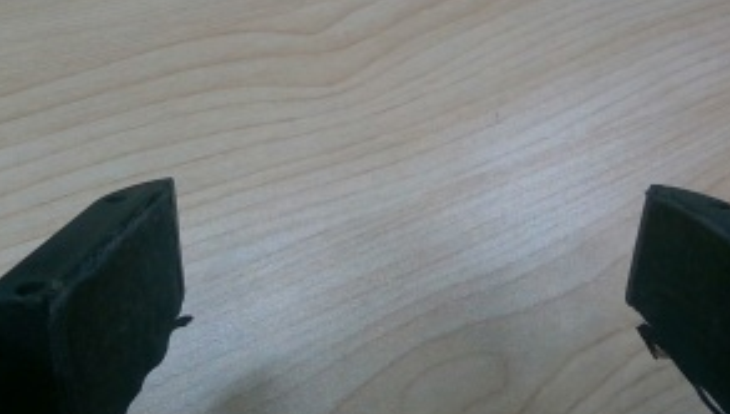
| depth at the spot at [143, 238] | 0.081 m |
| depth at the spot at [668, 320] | 0.088 m |
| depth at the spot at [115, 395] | 0.073 m |
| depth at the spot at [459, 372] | 0.116 m |
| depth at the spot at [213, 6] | 0.187 m |
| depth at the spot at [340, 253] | 0.132 m |
